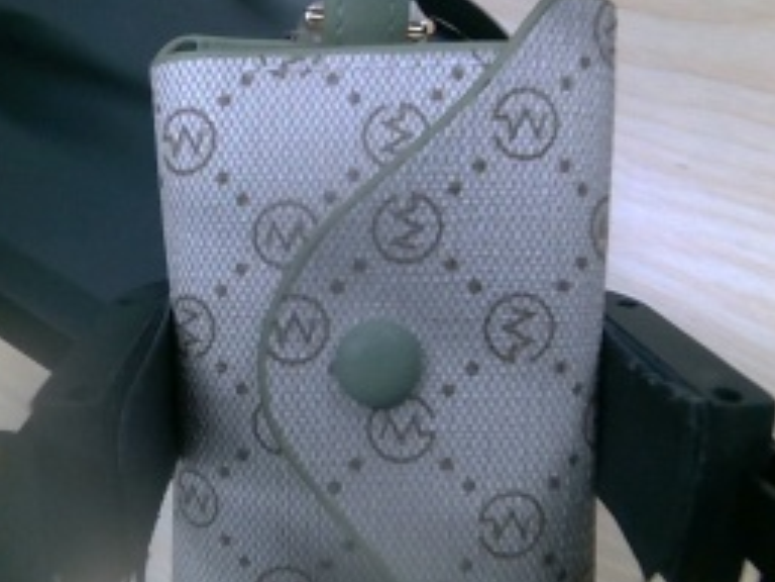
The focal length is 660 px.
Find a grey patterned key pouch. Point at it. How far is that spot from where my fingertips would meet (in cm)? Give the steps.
Where the fingertips would meet: at (362, 325), depth ≈ 11.2 cm
Grey patterned key pouch: at (385, 174), depth ≈ 7.6 cm
Forward = object depth − fingertip depth = 7.6 − 11.2 = -3.6 cm
Right of the fingertips ≈ 0.0 cm
Down from the fingertips ≈ -2.0 cm
Straight-line distance = √(forward² + right² + down²) = √((-3.6)² + 0.0² + (-2.0)²) = 4.1 cm
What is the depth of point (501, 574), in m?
0.08
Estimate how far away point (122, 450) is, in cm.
7.0
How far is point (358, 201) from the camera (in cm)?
7.7
